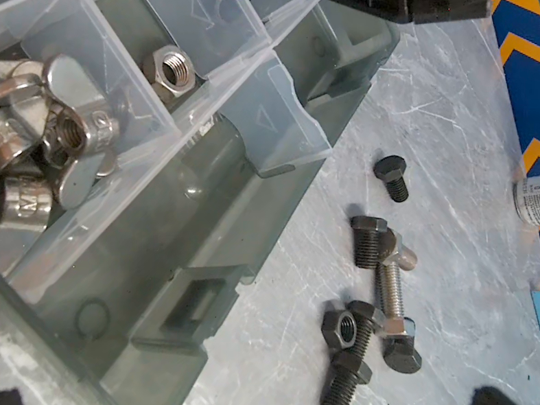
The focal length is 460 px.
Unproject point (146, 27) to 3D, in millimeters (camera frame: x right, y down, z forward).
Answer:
(-65, -86, 230)

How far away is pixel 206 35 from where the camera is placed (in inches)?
8.92

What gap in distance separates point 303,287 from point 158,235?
11.0 centimetres

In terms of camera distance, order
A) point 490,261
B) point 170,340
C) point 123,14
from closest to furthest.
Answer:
point 170,340 → point 123,14 → point 490,261

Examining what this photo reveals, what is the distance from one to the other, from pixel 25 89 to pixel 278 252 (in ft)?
0.565

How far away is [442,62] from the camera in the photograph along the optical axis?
51.4 cm

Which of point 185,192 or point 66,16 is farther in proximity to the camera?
point 185,192

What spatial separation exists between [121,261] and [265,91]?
4.06 inches

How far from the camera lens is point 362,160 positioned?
36.7 cm

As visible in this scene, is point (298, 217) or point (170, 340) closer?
point (170, 340)

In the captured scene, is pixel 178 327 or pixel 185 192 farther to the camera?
pixel 185 192

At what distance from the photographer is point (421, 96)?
0.461m

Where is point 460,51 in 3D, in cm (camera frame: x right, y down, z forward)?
(23.1, -17.5, 56.0)

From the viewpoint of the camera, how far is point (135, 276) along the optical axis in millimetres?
212

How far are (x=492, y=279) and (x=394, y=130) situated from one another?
21.1 centimetres

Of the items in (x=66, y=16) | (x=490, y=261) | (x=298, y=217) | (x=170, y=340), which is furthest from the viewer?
(x=490, y=261)

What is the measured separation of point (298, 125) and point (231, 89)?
55 millimetres

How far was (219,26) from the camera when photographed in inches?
8.61

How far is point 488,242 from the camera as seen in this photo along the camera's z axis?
20.67 inches

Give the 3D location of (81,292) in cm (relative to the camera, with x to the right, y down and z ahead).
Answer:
(-7.9, 3.4, 19.2)

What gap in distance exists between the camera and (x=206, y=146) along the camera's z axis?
0.818 feet

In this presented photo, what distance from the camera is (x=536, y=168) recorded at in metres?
0.727

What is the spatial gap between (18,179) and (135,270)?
0.222ft
